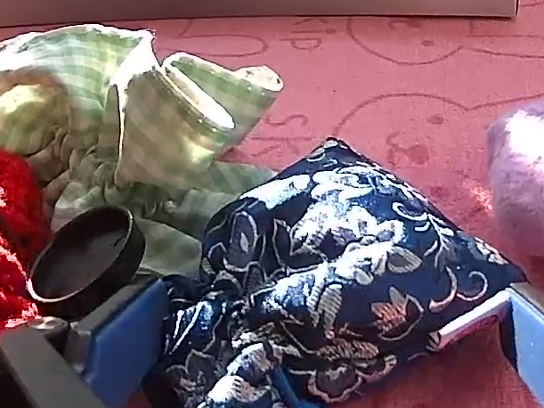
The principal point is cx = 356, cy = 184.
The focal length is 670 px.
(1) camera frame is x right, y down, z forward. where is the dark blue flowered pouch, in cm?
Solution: (0.0, 2.7, 15.1)
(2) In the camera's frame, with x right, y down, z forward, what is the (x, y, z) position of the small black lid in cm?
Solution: (-5.6, 2.7, 14.2)
